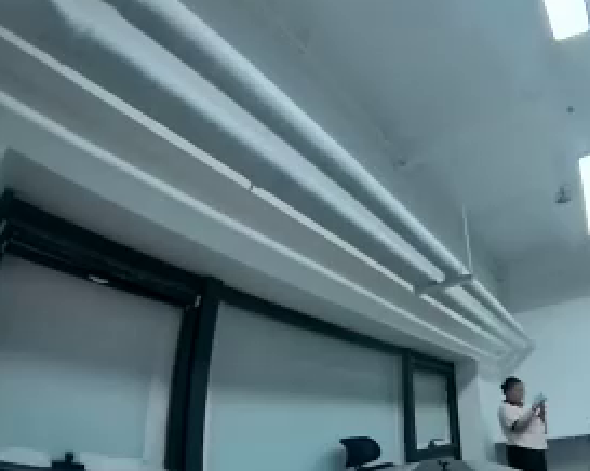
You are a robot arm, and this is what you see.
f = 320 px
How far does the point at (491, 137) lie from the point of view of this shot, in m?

2.231 metres

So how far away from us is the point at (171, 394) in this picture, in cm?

129.4 centimetres

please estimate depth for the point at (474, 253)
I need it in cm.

311.2 centimetres

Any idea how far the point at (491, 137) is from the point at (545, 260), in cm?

217.0 centimetres

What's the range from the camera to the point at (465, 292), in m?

2.077 metres

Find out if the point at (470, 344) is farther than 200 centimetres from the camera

yes

